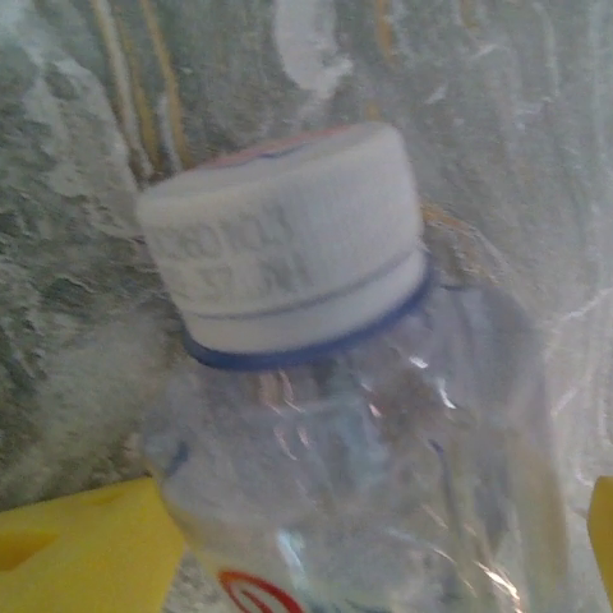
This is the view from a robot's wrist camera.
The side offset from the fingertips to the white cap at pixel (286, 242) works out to 1.2 centimetres to the left.
